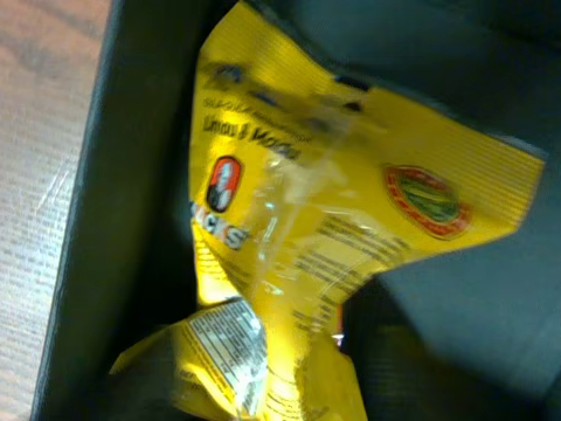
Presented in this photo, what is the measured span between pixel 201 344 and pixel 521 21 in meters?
0.157

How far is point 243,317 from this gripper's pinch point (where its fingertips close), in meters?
0.022

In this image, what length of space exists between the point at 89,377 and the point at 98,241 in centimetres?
5.9

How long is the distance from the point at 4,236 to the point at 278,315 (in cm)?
13.6

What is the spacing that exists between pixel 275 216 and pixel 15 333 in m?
0.154

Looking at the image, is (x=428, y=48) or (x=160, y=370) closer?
(x=160, y=370)

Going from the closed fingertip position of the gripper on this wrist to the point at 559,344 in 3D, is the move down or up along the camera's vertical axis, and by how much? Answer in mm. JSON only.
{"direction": "down", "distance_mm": 26}

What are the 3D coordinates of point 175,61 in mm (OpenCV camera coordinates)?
(-32, -46, 116)

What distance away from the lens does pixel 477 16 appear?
0.136 metres

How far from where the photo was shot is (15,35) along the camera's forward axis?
0.468 feet

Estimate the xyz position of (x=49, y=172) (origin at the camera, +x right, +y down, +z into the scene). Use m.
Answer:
(-0.096, -0.016, 0.157)

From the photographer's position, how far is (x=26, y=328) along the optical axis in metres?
0.177

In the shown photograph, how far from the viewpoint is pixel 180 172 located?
15.0 centimetres

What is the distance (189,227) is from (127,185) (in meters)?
0.045

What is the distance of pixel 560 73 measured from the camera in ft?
0.461

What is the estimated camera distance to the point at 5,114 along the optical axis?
15.1 centimetres

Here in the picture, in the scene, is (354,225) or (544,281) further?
(544,281)

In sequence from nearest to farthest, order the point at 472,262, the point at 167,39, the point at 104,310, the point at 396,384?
the point at 396,384
the point at 167,39
the point at 104,310
the point at 472,262

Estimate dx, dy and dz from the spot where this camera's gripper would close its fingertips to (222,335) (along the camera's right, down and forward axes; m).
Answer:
(-0.016, 0.005, 0.022)

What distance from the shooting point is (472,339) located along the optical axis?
0.169 meters

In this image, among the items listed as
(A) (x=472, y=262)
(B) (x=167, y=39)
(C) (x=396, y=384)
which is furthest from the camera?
(A) (x=472, y=262)

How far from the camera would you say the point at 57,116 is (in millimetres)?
150

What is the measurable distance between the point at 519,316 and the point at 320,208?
0.121m

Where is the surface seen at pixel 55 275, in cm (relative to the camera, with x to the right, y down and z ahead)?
(-10.2, 2.9, 16.9)

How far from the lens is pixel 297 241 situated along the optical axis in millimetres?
107

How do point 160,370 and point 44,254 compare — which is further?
point 44,254

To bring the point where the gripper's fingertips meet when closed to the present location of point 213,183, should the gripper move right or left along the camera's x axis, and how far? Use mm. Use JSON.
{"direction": "left", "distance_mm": 19}
